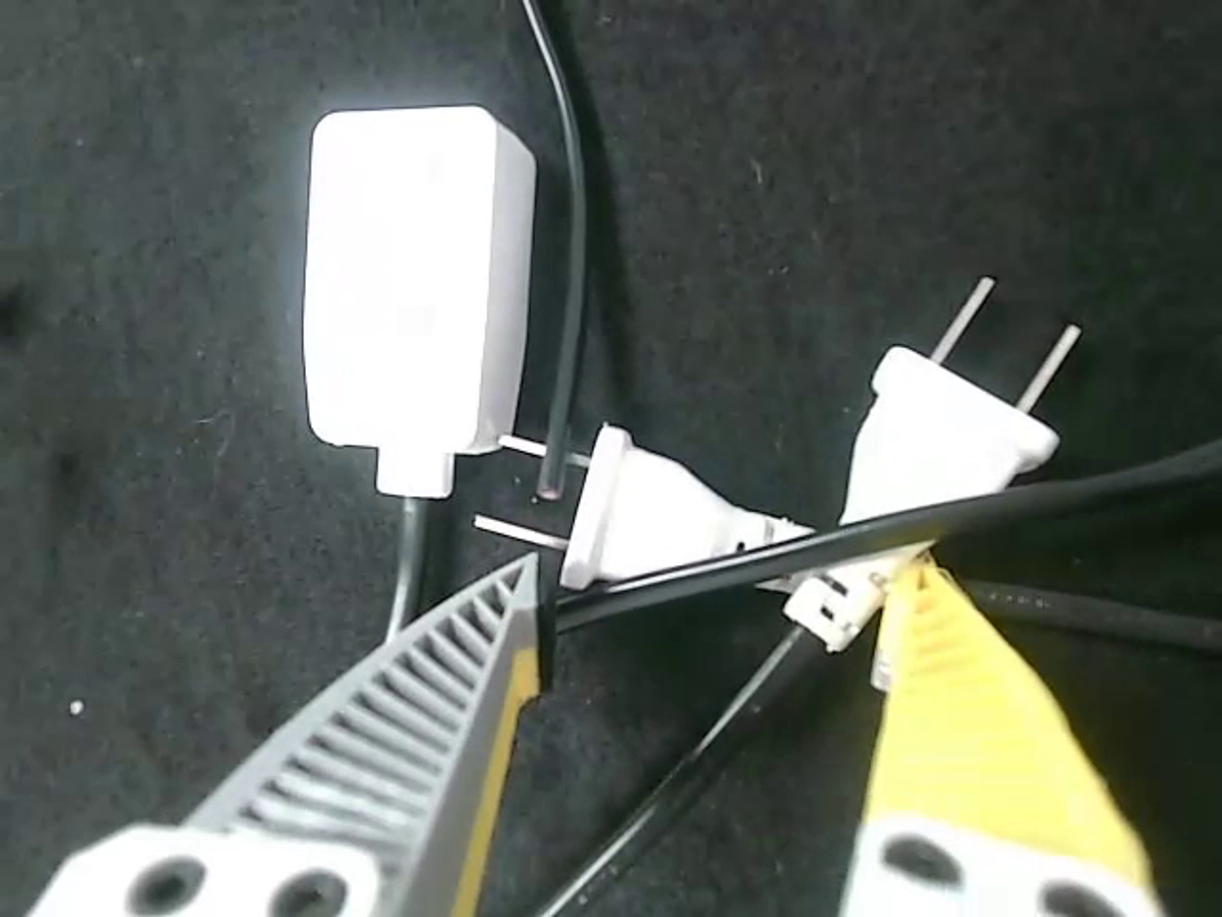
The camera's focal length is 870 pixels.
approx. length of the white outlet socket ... 5.7 centimetres.
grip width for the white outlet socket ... 3.4 centimetres.
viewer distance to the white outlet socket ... 12.6 centimetres.
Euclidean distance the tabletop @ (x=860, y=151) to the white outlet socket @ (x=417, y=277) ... 6.8 centimetres.
